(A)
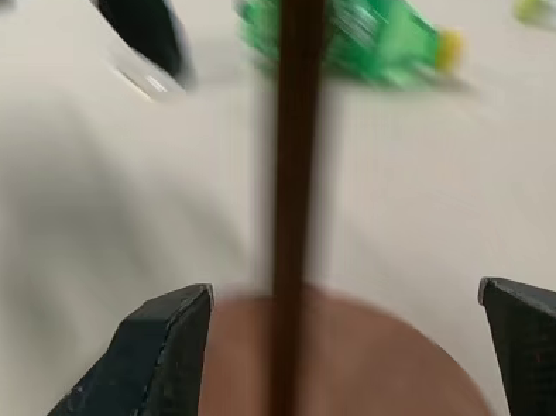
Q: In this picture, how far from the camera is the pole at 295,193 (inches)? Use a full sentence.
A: The depth of the pole at 295,193 is 4.0 inches.
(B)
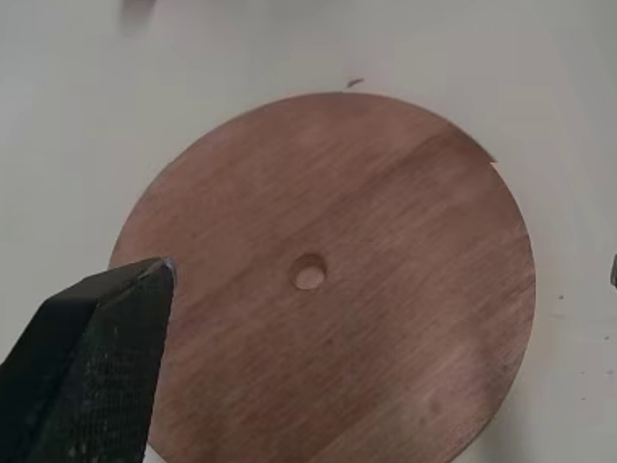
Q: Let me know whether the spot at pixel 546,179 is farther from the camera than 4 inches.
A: yes
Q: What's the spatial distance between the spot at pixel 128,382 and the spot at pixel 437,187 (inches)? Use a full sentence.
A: The spot at pixel 437,187 lies at a distance from the spot at pixel 128,382 of about 5.8 inches.
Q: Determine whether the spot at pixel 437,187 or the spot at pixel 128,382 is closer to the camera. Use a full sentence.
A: The spot at pixel 437,187 and the spot at pixel 128,382 differ in depth, and the closer of them is the spot at pixel 128,382.
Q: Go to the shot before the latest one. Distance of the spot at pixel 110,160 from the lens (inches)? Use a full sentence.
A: The camera sees the spot at pixel 110,160 at a depth of 13.5 inches.
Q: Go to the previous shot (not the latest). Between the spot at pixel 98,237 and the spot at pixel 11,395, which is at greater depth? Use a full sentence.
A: Looking at the spot at pixel 98,237 and the spot at pixel 11,395, the one further back is the spot at pixel 98,237.
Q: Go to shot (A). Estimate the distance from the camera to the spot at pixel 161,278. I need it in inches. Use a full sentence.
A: The z-distance from the camera to the spot at pixel 161,278 is 10.0 inches.
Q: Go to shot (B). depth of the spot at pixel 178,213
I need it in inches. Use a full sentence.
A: The depth of the spot at pixel 178,213 is 9.0 inches.
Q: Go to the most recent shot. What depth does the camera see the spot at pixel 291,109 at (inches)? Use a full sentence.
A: The image puts the spot at pixel 291,109 at a depth of 9.3 inches.
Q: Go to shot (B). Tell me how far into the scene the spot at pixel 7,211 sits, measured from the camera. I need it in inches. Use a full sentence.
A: The range from the camera to the spot at pixel 7,211 is 10.3 inches.
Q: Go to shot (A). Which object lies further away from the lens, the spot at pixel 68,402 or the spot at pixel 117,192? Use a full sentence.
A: Of the pair the spot at pixel 68,402 and the spot at pixel 117,192, the one farther out is the spot at pixel 117,192.
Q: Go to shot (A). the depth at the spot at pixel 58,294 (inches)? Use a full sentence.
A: Along the camera's viewing axis, the spot at pixel 58,294 is 9.6 inches out.
